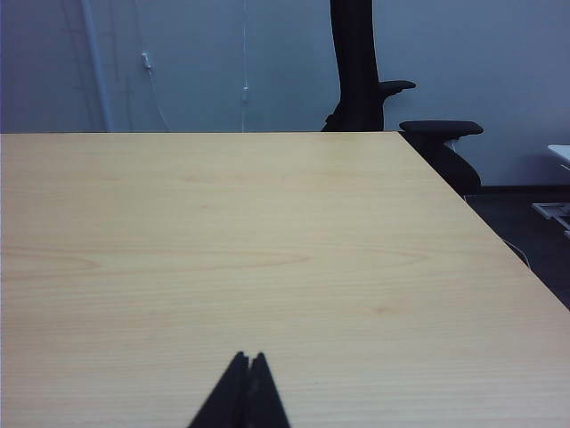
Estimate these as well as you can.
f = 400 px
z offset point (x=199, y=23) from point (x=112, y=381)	1.50m
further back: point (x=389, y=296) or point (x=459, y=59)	point (x=459, y=59)
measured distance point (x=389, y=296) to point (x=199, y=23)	1.74m
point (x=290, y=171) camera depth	0.58m
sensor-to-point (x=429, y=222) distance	0.47m
